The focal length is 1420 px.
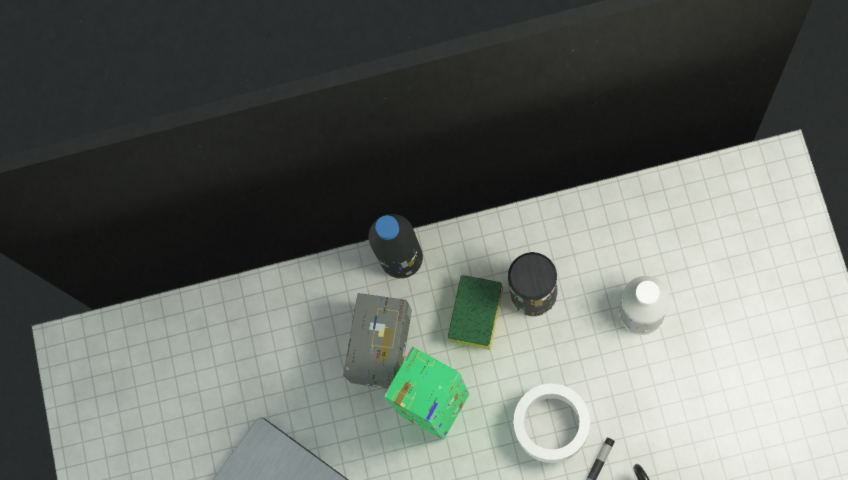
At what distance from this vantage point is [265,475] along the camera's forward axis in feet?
6.482

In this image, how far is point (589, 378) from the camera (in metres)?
1.978

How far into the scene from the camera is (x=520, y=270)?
190.0 centimetres

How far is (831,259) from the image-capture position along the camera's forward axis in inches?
78.23

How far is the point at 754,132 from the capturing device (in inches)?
93.35

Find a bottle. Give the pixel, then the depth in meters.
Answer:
(644, 305), 1.872 meters

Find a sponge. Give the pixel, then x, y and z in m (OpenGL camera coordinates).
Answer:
(475, 312), at (0.072, -0.101, -1.976)

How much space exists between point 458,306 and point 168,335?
1.397ft

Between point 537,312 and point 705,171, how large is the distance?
1.056ft

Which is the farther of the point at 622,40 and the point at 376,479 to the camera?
the point at 376,479

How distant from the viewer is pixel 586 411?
1.920 meters

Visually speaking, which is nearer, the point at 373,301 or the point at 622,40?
the point at 622,40

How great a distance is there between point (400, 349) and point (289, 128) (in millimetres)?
348

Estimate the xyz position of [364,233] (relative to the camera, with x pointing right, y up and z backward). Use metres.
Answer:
(-0.101, 0.011, -2.400)

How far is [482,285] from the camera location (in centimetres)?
198.4

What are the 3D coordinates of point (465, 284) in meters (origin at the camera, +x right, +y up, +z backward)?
(0.058, -0.062, -1.987)

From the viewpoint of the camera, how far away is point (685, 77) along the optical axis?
2.022 m

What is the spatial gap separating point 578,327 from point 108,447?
2.260 feet
